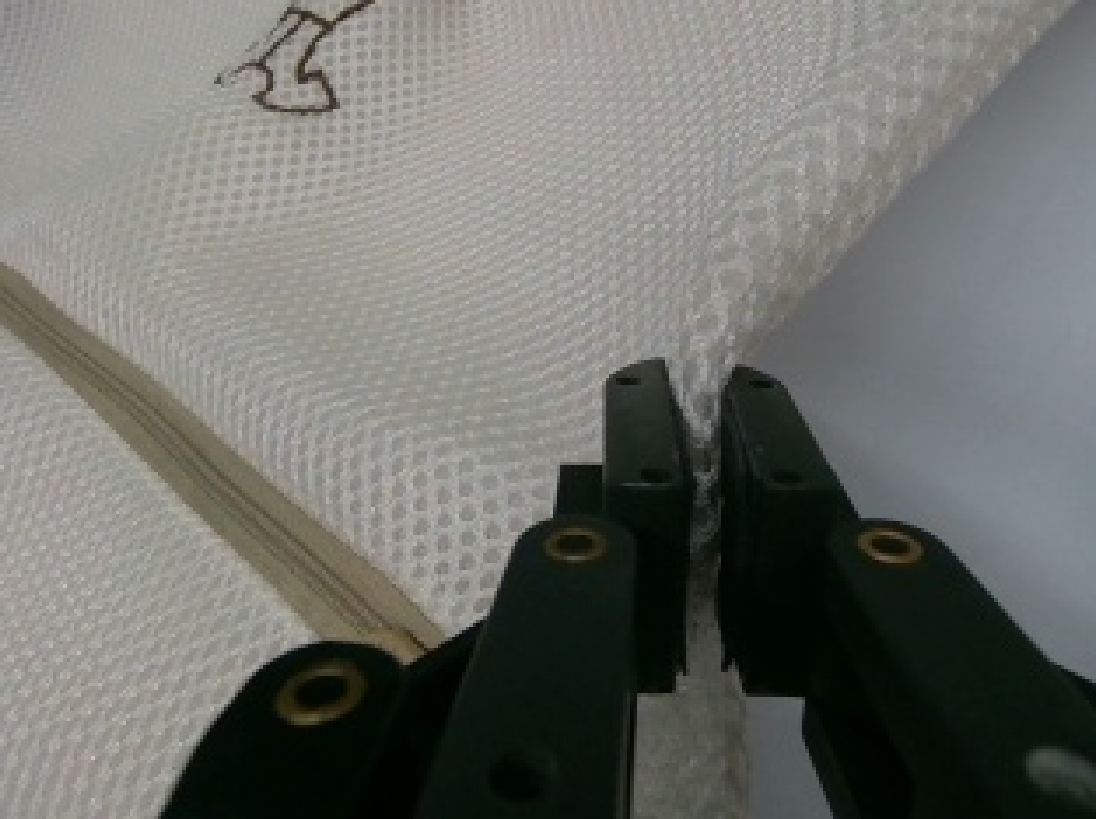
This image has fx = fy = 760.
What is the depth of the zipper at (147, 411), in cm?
17.3
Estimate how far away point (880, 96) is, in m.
0.113
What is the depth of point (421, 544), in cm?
12.6
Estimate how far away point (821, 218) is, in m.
0.111
